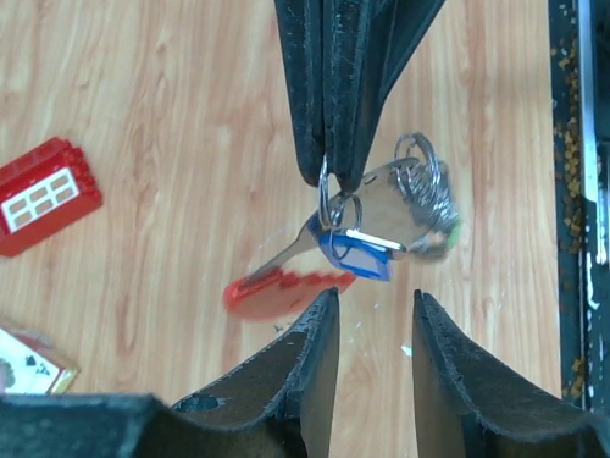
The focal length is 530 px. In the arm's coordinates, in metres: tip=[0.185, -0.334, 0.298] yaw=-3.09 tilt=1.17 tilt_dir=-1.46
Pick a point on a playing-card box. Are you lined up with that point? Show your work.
Playing-card box: at (10, 363)
Going straight down, the gripper lands at: (421, 358)
Error right in the image ≈ -0.337 m
Error up in the image ≈ -0.007 m
Image right, in the arm's axes = (cos(yaw), sin(yaw)) = (cos(-3.09), sin(-3.09)) = (-0.999, -0.052)
Image up, in the arm's axes = (-sin(yaw), cos(yaw)) = (0.052, -0.999)
Move = error right * image right + error up * image up = -0.337 * (-0.999, -0.052) + (-0.007) * (0.052, -0.999) = (0.336, 0.025) m
Target = tip + move = (0.185, -0.334) + (0.336, 0.025) = (0.521, -0.309) m
Distance to move = sqrt(0.336^2 + 0.025^2) = 0.337 m
Lined up (within 0.02 m)? 0.337 >= 0.02, so no
